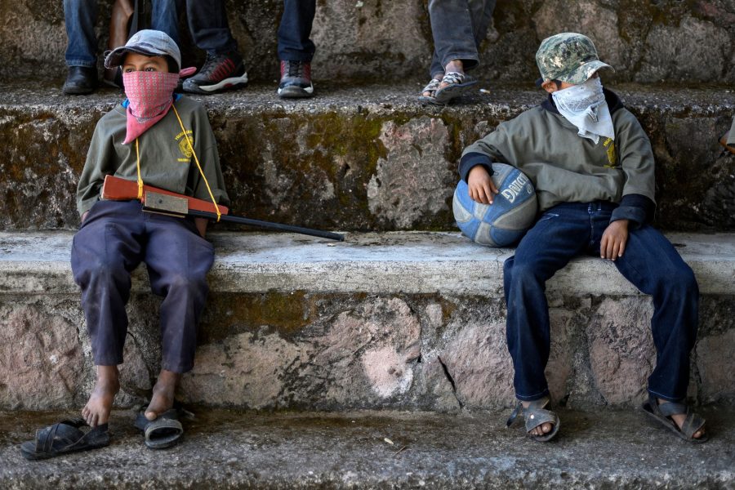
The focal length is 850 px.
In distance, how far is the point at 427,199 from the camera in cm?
339

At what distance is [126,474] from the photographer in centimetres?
254

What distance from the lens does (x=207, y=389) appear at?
296 centimetres

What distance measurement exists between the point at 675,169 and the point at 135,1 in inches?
99.1

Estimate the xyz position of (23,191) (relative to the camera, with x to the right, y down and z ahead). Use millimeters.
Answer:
(-1366, -212, 3363)

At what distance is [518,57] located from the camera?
4.21 m

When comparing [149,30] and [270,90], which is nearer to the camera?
[149,30]

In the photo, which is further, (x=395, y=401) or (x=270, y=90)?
(x=270, y=90)

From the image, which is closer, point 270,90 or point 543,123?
point 543,123

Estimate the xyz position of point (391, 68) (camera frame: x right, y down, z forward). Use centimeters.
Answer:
(12, -88, 421)

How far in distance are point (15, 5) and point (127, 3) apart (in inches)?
24.6

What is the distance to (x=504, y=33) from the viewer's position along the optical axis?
420cm

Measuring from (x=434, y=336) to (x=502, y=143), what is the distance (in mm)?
758

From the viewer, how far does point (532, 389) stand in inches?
108

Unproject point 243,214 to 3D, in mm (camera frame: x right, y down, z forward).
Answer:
(-500, -124, 3424)

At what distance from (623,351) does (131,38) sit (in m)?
2.09

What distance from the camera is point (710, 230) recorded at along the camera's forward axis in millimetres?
3424

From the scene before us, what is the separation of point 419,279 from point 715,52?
2.25m

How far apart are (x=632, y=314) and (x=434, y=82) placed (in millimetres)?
1247

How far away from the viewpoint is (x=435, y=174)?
3.37 metres

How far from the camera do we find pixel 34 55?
4.20 metres
